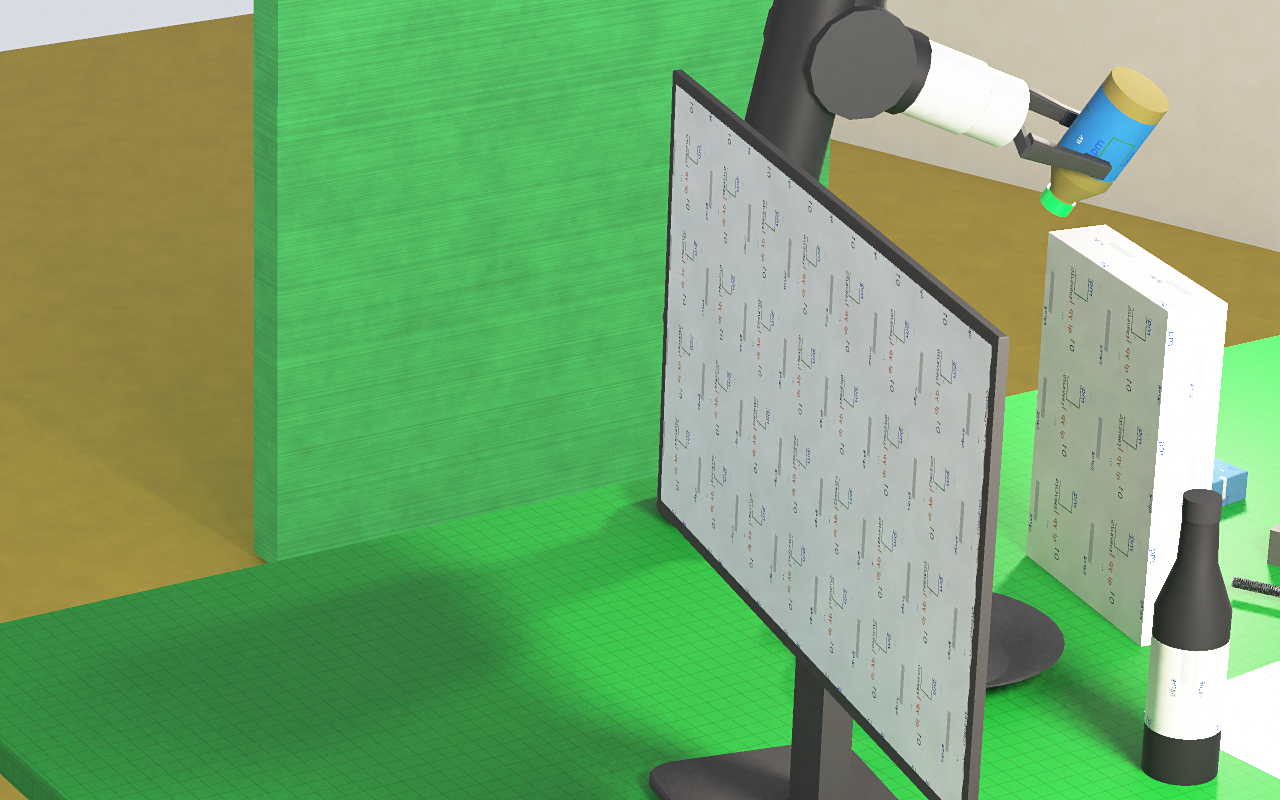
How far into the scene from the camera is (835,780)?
3.259m

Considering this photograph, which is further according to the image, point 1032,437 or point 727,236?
point 1032,437

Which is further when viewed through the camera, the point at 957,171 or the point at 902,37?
the point at 957,171

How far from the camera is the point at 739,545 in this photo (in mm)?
3331

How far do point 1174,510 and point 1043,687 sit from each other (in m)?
0.185

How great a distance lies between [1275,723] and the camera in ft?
11.424

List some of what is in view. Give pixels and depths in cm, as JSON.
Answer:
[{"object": "box", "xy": [1120, 419], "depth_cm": 359.1}]

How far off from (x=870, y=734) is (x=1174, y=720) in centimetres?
33.8

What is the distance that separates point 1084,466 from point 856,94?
0.368m

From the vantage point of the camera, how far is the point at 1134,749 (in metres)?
3.431

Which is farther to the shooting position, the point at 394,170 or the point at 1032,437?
the point at 394,170

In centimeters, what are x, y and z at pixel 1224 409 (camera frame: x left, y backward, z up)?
(-55.0, -410.7, -0.9)

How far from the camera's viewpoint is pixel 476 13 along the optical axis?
5789 millimetres

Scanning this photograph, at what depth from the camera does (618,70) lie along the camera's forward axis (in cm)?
594.9

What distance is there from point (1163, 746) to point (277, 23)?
8.310 feet

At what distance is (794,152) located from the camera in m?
3.694

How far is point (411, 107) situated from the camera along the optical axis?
5.781 m

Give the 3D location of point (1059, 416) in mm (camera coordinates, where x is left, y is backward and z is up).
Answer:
(-355, -3688, -14)
